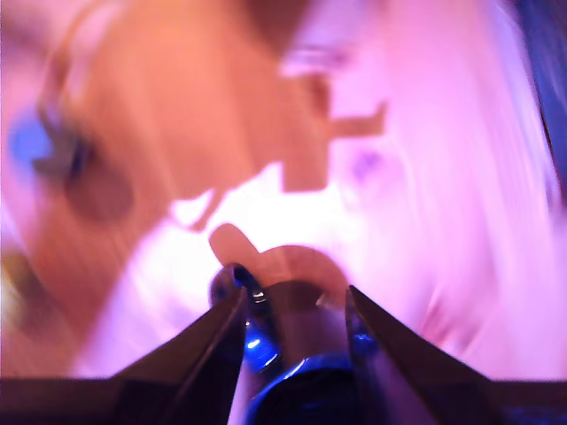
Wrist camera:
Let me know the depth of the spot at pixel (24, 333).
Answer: Close to 0.252 m.
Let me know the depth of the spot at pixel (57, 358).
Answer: Close to 0.259 m.
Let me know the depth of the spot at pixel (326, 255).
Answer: Close to 0.275 m.
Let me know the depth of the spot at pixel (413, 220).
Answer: Close to 0.284 m.
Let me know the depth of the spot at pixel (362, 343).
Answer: Close to 0.107 m.
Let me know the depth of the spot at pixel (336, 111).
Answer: Close to 0.258 m.
